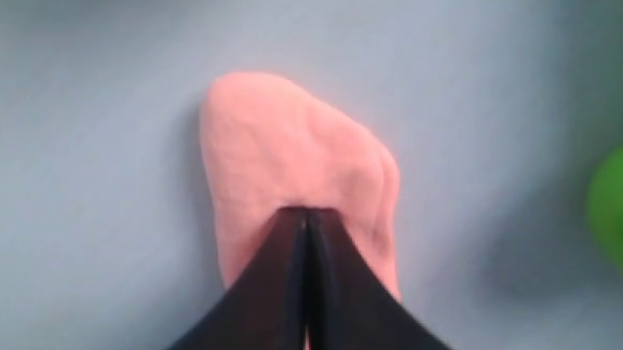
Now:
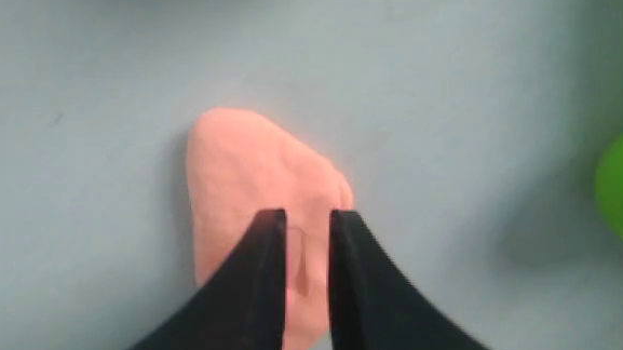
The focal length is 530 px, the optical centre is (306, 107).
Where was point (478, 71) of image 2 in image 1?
[473, 62]
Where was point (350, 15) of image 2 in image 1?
[315, 1]
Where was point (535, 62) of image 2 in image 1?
[542, 47]
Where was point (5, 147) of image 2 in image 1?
out of view
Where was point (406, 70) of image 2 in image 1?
[386, 64]
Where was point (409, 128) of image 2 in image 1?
[393, 131]
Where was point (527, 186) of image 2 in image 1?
[538, 196]
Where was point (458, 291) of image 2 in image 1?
[459, 318]
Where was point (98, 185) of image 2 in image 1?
[46, 205]
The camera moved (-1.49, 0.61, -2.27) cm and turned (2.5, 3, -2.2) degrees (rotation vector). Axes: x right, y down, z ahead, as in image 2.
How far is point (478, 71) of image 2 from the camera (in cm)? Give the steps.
Match in image 1: (473, 62)
Lens distortion: small
Corrected for the turn = (473, 62) rotated by (-2.5, -3, 2.2) degrees = (444, 92)
Parallax in x = 444 − 478 = -34 px
Pixels from centre = 444 − 306 = 138 px
Depth = (focal length × move right − pixels from centre × move ahead) / parallax = (530 × (-1.49) − 138 × (-2.27)) / (-34) = (-789.7 − (-313.26)) / (-34) = -476.44 / (-34) = 14.0 cm
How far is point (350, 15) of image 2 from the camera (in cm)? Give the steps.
Match in image 1: (315, 1)
Lens distortion: small
Corrected for the turn = (315, 1) rotated by (-2.5, -3, 2.2) degrees = (291, 25)
Parallax in x = 291 − 350 = -59 px
Pixels from centre = 291 − 306 = -15 px
Depth = (focal length × move right − pixels from centre × move ahead) / parallax = (530 × (-1.49) − (-15) × (-2.27)) / (-59) = (-789.7 − 34.05) / (-59) = -823.75 / (-59) = 14.0 cm
